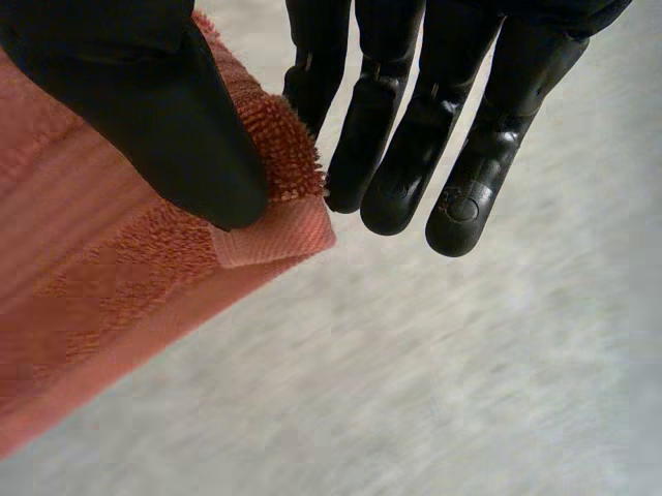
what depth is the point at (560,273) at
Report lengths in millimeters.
722 millimeters

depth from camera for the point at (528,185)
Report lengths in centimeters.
71.2 centimeters

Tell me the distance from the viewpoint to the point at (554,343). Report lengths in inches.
28.0 inches

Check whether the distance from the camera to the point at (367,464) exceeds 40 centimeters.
yes

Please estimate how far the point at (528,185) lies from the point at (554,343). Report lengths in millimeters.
282 millimeters

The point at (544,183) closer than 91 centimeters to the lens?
yes

